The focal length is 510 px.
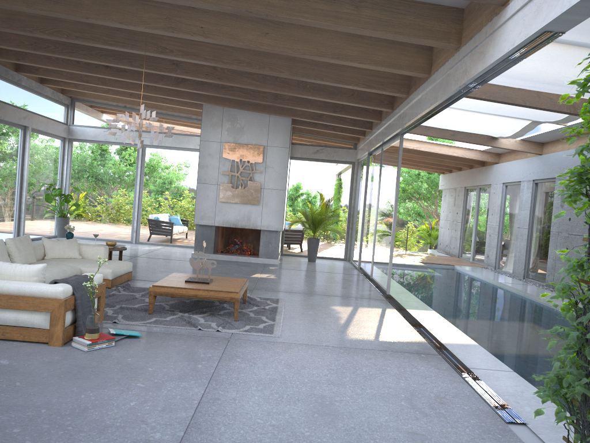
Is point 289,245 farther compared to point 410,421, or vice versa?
point 289,245

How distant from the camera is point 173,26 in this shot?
20.7ft

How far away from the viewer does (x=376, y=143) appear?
34.1ft

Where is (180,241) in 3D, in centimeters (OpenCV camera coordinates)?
(-311, 54, 1387)

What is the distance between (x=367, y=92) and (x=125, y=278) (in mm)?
4976

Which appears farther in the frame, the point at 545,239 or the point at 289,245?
the point at 289,245

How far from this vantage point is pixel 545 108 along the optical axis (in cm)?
824

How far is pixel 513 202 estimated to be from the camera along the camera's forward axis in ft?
45.5

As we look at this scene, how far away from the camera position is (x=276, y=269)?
10923 mm

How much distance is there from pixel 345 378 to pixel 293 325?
1.75 metres

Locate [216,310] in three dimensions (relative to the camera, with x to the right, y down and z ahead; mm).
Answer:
(-980, 1110, 6413)

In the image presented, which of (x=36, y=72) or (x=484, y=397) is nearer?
(x=484, y=397)

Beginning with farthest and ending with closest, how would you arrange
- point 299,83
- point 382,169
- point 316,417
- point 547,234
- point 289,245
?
point 289,245 → point 547,234 → point 382,169 → point 299,83 → point 316,417

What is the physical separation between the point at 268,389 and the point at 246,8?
3.65 m

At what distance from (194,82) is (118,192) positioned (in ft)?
17.2

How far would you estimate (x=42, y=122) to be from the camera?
40.4ft

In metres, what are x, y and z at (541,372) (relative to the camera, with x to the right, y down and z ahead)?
(2.47, 1.51, 5.11)

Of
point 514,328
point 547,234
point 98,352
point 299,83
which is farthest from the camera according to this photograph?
point 547,234

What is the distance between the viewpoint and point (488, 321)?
7.46 meters

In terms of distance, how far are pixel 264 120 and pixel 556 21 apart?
8.70m

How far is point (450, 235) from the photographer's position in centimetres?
1881

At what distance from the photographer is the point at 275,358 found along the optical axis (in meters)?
4.64

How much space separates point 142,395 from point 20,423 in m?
0.79
